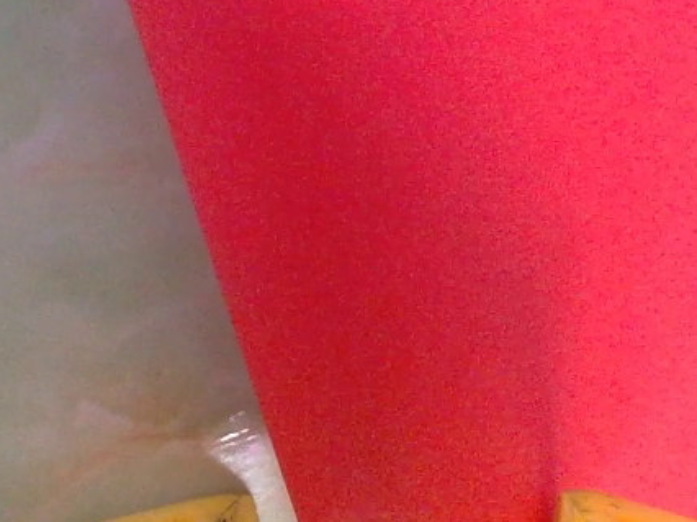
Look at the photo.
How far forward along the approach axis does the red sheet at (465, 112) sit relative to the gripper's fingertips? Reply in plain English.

Around 1 cm forward.

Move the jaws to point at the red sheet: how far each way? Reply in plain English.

It needs 1 cm right and 5 cm up.

